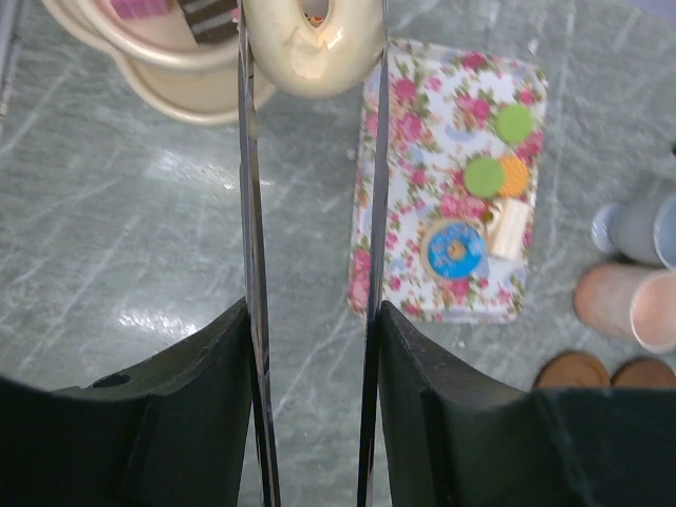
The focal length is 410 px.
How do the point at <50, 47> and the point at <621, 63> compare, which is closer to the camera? The point at <50, 47>
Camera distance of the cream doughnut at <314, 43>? Roughly 6.6 inches
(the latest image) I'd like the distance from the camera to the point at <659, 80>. Roughly 20.3 inches
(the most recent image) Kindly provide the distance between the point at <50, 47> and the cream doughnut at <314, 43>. Roughly 13.7 inches
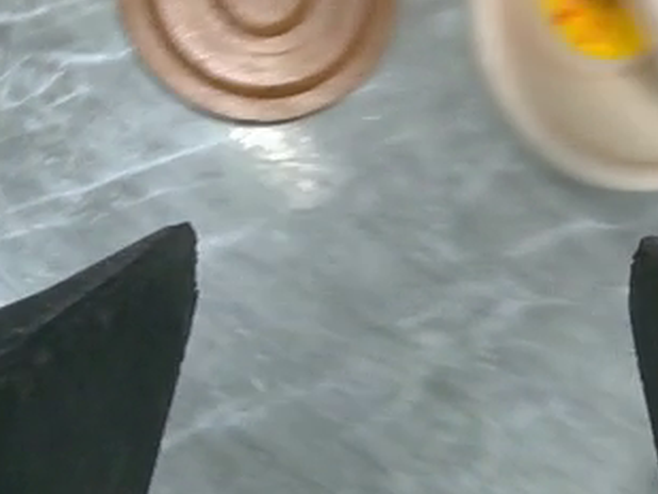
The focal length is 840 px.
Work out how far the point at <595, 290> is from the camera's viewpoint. Roughly 14.6 inches
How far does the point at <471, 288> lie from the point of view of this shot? Roughly 14.2 inches
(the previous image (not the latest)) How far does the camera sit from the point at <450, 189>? Roughly 18.4 inches
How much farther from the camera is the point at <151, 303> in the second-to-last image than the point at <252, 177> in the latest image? 3.0 inches
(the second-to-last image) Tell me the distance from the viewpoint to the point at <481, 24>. Roughly 18.1 inches
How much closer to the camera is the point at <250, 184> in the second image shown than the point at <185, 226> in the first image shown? 2.9 inches
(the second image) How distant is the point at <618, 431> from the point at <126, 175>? Roughly 9.5 inches
